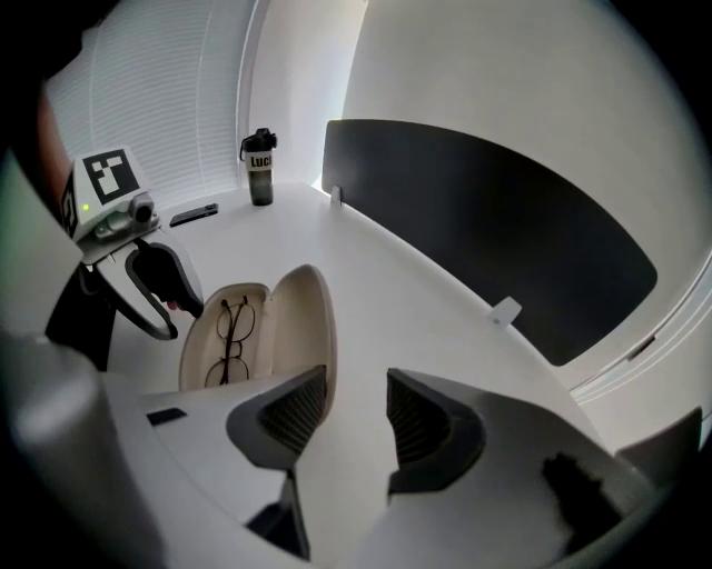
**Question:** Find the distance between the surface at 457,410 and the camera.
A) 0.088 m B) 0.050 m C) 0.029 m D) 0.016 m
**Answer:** B) 0.050 m

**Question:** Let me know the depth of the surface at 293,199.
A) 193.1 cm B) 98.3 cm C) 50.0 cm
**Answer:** C) 50.0 cm

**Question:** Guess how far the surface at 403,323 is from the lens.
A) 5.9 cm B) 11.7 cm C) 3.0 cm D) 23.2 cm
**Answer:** D) 23.2 cm

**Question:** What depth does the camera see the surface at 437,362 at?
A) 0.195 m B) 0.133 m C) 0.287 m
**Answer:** A) 0.195 m

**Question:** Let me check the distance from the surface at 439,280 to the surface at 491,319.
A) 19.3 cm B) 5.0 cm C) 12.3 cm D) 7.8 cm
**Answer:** C) 12.3 cm

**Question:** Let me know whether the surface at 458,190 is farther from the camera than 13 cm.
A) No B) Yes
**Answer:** B) Yes

